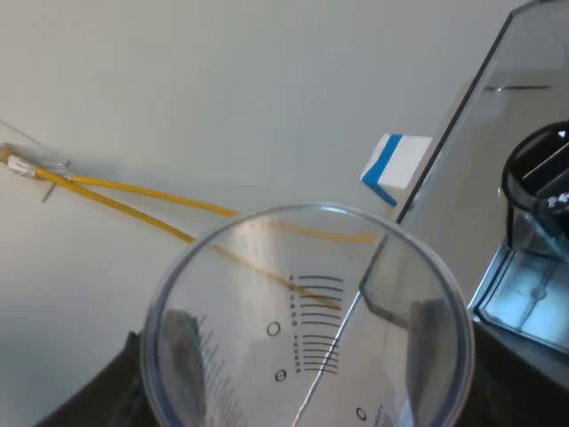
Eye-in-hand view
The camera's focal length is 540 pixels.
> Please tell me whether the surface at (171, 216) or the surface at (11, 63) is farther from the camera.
surface at (171, 216)
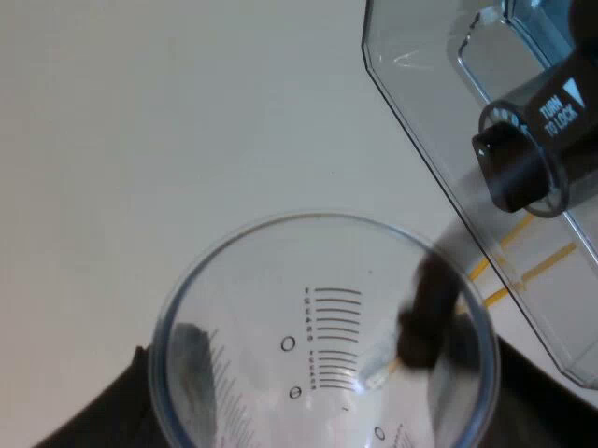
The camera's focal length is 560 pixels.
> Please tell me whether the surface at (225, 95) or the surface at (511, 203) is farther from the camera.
surface at (225, 95)
